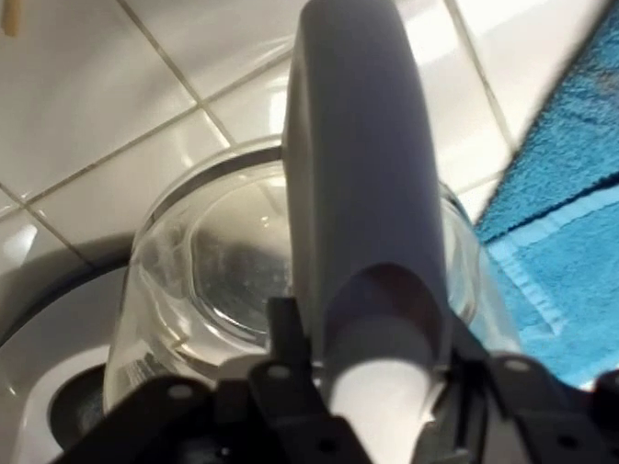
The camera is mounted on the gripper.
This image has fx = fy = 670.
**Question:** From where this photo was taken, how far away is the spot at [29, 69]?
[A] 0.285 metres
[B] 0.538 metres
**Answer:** [A] 0.285 metres

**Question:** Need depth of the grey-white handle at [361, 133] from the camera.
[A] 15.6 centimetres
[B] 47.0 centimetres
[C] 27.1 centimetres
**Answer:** [A] 15.6 centimetres

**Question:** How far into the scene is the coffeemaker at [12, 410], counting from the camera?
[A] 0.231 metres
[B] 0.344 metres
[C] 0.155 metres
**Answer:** [B] 0.344 metres

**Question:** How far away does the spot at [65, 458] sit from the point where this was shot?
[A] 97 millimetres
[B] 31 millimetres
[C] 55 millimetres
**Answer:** [A] 97 millimetres

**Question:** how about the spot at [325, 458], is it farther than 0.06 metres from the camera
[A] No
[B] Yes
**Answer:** [B] Yes

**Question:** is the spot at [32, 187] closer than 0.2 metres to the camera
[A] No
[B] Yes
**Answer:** [A] No

